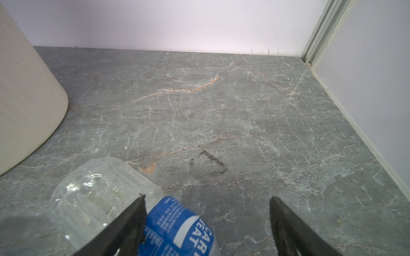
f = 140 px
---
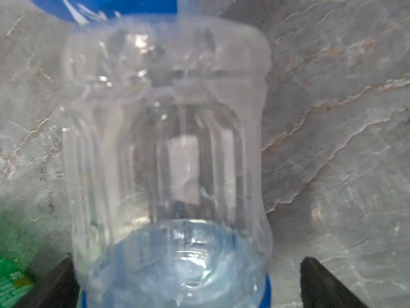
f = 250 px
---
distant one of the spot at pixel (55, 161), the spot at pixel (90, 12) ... spot at pixel (55, 161)
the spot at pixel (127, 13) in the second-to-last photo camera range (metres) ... 0.359
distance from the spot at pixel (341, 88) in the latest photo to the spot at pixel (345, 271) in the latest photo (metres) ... 0.077
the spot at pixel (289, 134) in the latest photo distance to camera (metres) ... 0.108
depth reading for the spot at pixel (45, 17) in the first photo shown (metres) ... 0.367
